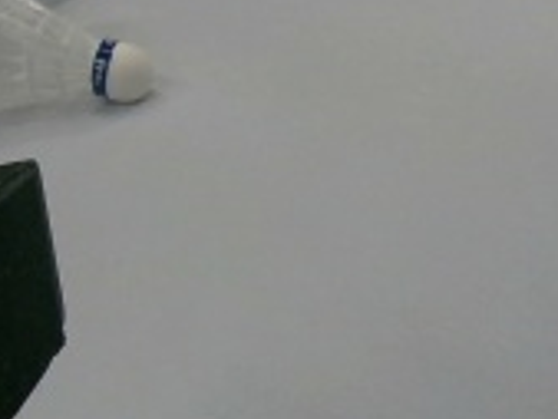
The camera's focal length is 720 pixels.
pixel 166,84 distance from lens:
13.6 inches
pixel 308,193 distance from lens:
10.1 inches
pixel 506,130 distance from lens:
10.6 inches
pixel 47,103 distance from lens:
13.5 inches
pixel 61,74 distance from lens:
12.8 inches
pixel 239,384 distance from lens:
7.6 inches
